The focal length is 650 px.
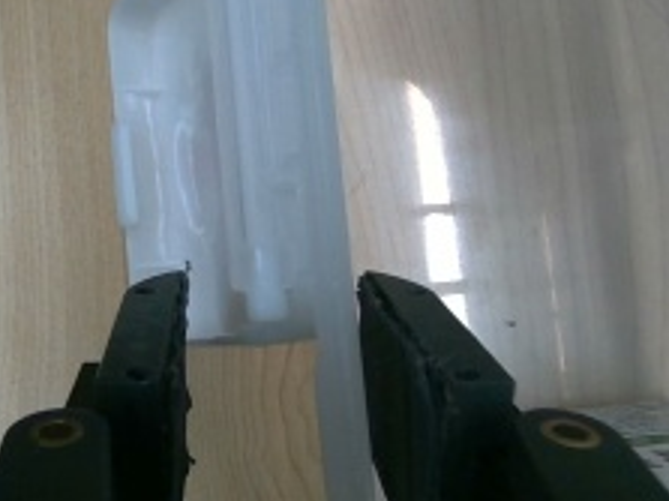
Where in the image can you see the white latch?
(181, 151)

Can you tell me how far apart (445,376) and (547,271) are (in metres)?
0.109

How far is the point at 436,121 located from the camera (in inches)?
7.11

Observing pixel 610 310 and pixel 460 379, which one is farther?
pixel 610 310

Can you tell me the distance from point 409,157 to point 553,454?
11.7 centimetres

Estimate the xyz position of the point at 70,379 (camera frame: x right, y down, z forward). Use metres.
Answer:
(-0.073, 0.036, 0.169)

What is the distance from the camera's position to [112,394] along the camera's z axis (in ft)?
0.238

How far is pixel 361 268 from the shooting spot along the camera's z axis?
0.176 m

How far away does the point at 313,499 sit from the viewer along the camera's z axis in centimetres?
17.1

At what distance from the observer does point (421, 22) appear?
0.600 feet

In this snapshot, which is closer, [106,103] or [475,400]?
[475,400]

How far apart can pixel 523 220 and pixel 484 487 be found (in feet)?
0.362

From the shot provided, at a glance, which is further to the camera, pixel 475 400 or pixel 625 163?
pixel 625 163

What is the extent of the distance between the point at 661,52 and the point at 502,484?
0.149m

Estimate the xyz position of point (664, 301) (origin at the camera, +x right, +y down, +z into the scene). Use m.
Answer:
(0.081, 0.013, 0.179)

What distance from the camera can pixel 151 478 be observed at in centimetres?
7.6

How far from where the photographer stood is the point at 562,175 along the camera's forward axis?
18.1 cm

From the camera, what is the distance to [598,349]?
17.7cm
